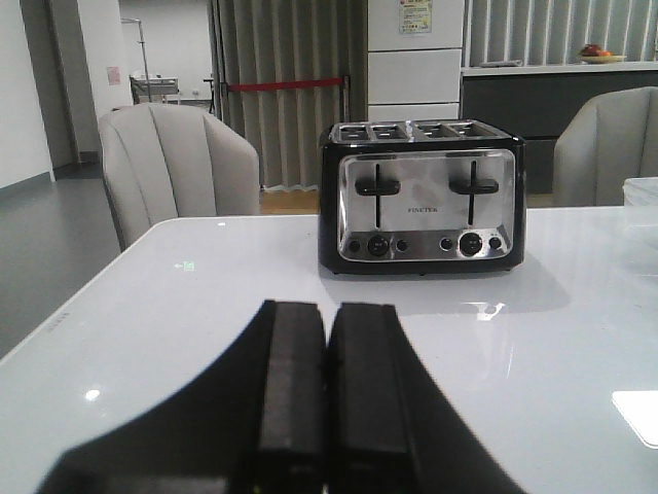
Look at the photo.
The point at (x=595, y=124) — depth?
A: 3.016 m
B: 1.600 m
B
How far is the point at (x=378, y=267) from where the picture was taken?
A: 0.398 m
B: 0.634 m
C: 1.009 m
B
Compared with the point at (x=282, y=472), is the point at (x=416, y=59) closer to the camera?
A: Yes
B: No
B
So how far away from us is the point at (x=580, y=248) in this picture?
A: 0.729 m
B: 0.516 m
A
I need the actual distance from the point at (x=643, y=443) to the point at (x=325, y=308), not the on-screen one.
A: 0.560 m
B: 0.319 m
B
How far away from the viewer does the point at (x=643, y=443) sit?
A: 0.363 m
B: 0.611 m
C: 0.216 m
D: 1.029 m
A
Tell me how far into the scene the point at (x=325, y=308) sits, measured from the camera.
A: 0.986 m
B: 0.577 m
B
